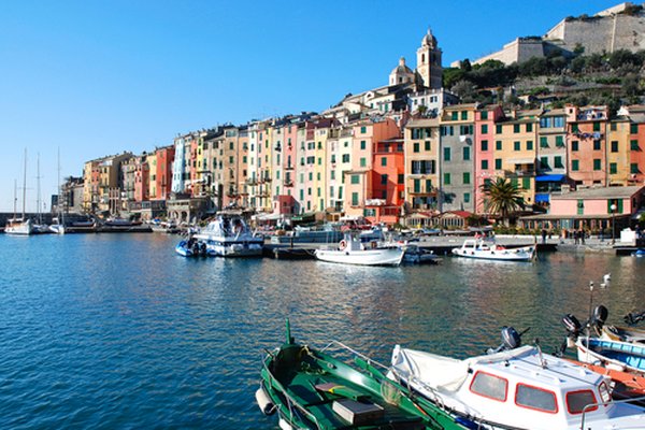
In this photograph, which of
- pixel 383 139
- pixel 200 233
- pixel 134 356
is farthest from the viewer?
pixel 383 139

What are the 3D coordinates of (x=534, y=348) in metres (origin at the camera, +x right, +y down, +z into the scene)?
(5.26, 3.32, 13.51)

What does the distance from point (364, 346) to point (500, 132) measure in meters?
54.6

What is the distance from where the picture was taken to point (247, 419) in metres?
13.6

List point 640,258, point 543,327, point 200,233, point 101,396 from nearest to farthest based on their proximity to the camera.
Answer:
1. point 101,396
2. point 543,327
3. point 640,258
4. point 200,233

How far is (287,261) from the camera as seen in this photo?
4947 centimetres

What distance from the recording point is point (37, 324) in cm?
2384

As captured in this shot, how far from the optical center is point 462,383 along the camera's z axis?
1248 cm

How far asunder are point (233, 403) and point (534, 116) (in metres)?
62.7

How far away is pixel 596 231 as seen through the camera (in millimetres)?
55250

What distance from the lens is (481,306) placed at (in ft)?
87.5

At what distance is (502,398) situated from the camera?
11383 mm

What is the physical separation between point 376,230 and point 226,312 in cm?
3091

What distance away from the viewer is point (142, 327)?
22.9 meters

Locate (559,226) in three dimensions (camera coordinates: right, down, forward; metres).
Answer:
(25.33, 1.21, 58.25)

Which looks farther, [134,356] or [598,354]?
[134,356]

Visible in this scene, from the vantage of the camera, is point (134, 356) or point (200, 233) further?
point (200, 233)

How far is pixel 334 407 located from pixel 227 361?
23.8 feet

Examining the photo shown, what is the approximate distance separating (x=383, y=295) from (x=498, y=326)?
8.96 m

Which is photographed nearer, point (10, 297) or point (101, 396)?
point (101, 396)

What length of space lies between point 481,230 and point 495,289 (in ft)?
95.9

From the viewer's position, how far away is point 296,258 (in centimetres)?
5178

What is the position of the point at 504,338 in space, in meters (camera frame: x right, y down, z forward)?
(5.03, 3.40, 15.05)
